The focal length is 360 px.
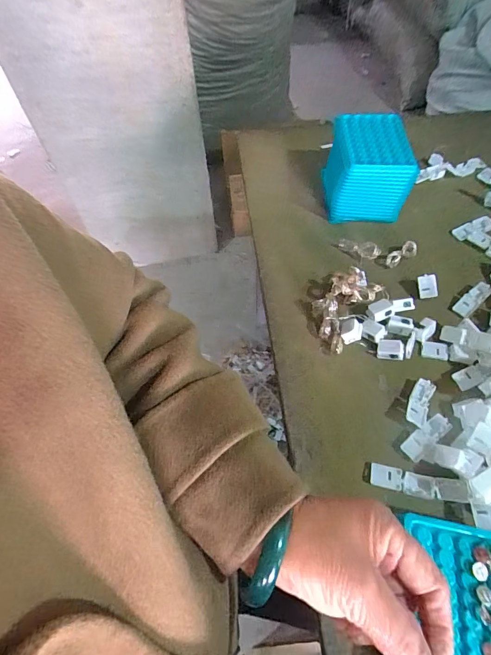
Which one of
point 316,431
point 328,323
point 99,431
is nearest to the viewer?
point 99,431

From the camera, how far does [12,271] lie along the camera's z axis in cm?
13.2

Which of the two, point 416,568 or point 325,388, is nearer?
point 416,568

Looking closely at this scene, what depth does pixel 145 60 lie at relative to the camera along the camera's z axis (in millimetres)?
819

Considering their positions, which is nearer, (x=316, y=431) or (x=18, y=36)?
(x=316, y=431)

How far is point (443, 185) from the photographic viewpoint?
54.3 cm

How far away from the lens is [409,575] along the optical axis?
20.4 centimetres

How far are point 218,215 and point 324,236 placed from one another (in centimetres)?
120.6

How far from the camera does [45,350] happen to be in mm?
140

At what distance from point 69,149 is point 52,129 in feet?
0.212

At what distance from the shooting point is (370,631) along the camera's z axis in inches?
7.17

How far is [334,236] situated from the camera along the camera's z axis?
0.496 m

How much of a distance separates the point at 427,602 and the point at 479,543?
0.113 meters

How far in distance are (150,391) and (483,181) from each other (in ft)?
1.938

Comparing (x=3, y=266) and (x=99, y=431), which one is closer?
(x=3, y=266)

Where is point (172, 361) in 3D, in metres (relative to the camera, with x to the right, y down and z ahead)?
(-0.051, 0.024, 0.252)

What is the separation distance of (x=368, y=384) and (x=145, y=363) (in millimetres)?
241

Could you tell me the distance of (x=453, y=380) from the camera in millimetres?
378

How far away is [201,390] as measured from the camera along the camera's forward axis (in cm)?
24.8

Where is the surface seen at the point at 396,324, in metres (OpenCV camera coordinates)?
(0.170, -0.003, 0.406)

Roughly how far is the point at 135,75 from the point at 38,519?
37.49 inches

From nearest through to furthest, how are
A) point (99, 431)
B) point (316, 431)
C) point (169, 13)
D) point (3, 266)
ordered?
point (3, 266) → point (99, 431) → point (316, 431) → point (169, 13)

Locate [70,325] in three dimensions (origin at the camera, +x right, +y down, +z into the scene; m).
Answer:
(-0.072, -0.001, 0.147)
